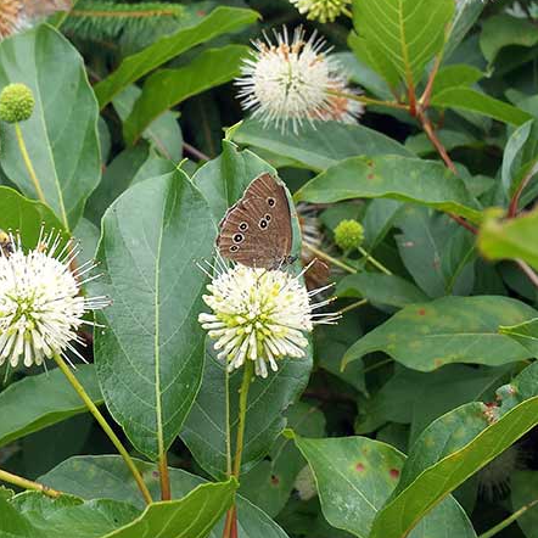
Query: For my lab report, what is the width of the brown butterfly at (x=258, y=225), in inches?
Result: 0.8 inches
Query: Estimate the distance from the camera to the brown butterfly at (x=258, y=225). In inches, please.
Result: 10.4 inches
